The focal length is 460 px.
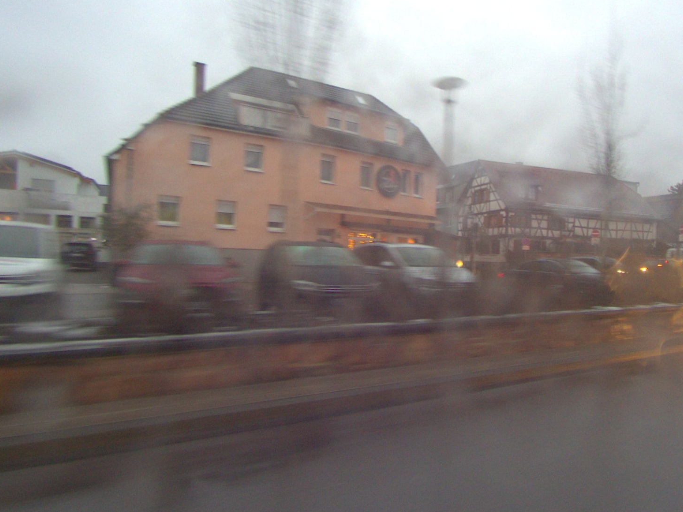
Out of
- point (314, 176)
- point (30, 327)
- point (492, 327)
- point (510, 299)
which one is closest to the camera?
point (30, 327)

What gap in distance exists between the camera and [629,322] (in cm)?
786

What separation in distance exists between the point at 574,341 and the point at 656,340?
1.71 meters

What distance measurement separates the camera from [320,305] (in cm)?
669

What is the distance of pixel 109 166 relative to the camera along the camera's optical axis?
19.2 metres

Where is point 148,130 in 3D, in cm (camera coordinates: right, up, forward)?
(-791, 497, 1975)

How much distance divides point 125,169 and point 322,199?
8.66 meters

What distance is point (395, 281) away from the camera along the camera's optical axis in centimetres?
650

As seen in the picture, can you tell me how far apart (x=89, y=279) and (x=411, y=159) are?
905 inches

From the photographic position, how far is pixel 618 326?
765 cm

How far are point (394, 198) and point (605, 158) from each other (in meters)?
17.0

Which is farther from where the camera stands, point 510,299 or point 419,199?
point 419,199

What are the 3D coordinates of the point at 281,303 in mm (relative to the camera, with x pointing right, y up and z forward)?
(-733, -570, 5844)

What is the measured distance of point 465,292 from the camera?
6.92m

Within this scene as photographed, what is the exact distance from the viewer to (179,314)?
5038mm

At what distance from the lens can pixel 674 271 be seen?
978 centimetres

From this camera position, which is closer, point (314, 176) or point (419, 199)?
point (314, 176)

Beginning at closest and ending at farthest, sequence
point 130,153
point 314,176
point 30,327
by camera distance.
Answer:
point 30,327
point 130,153
point 314,176

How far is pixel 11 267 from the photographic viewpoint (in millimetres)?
6376

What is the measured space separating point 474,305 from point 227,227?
16.3 m

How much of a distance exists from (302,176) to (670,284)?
1662cm

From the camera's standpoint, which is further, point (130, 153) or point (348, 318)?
point (130, 153)

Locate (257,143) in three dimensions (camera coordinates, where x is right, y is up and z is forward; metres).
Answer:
(-3.89, 5.06, 22.01)
